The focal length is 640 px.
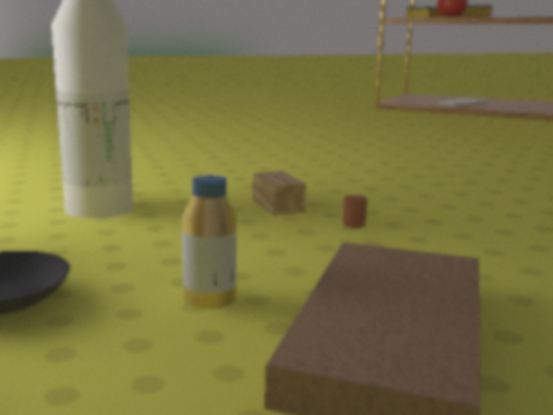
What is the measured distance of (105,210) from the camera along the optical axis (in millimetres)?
781

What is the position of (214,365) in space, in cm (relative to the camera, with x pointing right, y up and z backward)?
(-4.4, -11.2, -45.0)

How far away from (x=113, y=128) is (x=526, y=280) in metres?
0.484

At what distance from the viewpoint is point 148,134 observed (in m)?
1.384

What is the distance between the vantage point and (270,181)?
0.823m

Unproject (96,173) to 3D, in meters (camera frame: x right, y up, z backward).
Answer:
(-0.221, 0.042, -0.765)

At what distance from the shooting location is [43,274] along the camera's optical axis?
57.1 cm

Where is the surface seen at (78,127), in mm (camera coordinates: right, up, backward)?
(-238, 97, -749)

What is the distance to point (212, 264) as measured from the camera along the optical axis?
0.528 m

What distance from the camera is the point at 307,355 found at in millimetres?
405

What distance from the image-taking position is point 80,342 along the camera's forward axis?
1.554ft

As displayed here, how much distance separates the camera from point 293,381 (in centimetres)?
38.9

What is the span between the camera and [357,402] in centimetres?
38.0
